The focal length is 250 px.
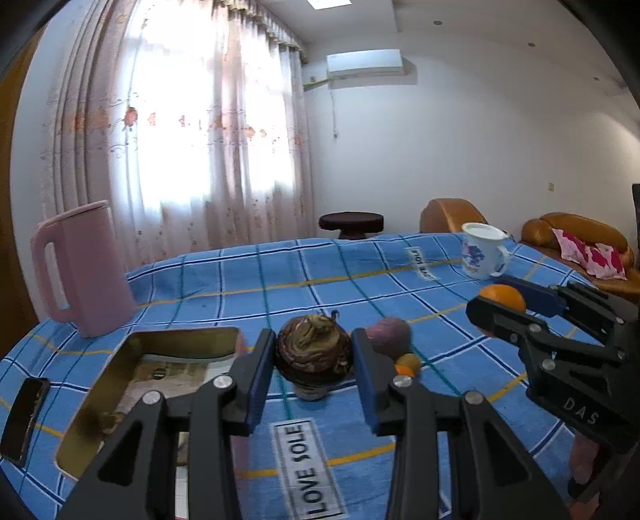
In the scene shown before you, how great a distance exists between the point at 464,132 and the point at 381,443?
2811 mm

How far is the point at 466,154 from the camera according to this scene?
6.447 feet

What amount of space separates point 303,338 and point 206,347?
0.19m

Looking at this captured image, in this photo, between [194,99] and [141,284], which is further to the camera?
[194,99]

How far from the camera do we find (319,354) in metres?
0.10

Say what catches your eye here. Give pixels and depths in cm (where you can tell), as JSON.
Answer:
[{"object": "pink plastic jug", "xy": [83, 268]}, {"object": "white printed mug", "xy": [482, 249], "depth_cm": 39.1}, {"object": "round brown scaly fruit", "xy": [313, 352], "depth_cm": 10.4}, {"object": "open gold-lined rectangular tin", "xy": [159, 352], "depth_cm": 24.7}, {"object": "tabletop", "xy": [279, 280], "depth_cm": 43.9}]

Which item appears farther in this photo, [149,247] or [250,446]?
[149,247]

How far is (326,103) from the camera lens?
2220 mm

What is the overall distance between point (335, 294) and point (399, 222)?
2.31 metres

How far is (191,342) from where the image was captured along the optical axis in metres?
0.25

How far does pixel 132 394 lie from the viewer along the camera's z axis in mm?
189

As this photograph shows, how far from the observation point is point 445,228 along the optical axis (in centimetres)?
130.6

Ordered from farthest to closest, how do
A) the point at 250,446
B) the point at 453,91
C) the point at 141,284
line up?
the point at 453,91 > the point at 141,284 > the point at 250,446

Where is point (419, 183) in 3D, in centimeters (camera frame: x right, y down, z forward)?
(111.1, -93.8, 225.0)

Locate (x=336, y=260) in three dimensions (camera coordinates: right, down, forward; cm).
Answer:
(4.4, -2.5, 46.2)

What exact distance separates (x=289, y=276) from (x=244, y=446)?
0.32 meters

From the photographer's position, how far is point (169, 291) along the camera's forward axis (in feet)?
1.36

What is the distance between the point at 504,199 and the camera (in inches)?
77.71
